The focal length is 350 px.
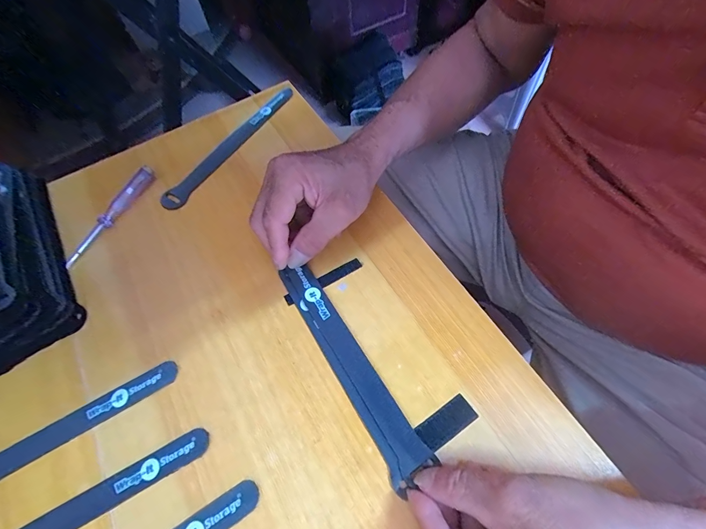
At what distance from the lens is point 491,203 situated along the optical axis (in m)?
0.42

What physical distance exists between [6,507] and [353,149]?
36.0 cm

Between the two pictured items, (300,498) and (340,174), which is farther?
(340,174)

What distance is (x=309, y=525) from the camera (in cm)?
22.3

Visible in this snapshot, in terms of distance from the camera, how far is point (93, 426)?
0.844 feet

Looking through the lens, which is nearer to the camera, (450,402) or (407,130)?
(450,402)

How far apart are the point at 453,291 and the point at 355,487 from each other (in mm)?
162

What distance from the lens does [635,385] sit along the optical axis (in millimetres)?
307

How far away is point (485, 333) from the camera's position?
274 millimetres

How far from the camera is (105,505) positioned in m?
0.23

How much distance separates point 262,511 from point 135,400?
12.6cm

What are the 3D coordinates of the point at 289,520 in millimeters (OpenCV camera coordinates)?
(-41, 165, 225)

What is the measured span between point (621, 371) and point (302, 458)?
29.0 cm

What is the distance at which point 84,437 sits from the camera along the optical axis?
0.25 m

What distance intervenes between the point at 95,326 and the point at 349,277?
217 mm

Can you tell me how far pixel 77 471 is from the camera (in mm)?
245

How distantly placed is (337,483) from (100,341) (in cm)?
22.1

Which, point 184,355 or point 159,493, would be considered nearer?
point 159,493

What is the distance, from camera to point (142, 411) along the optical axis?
0.26 meters

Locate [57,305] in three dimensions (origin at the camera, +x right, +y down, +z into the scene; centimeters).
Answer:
(-23.7, 3.3, 28.1)

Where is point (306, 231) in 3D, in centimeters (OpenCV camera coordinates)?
(-3.8, -2.7, 28.5)
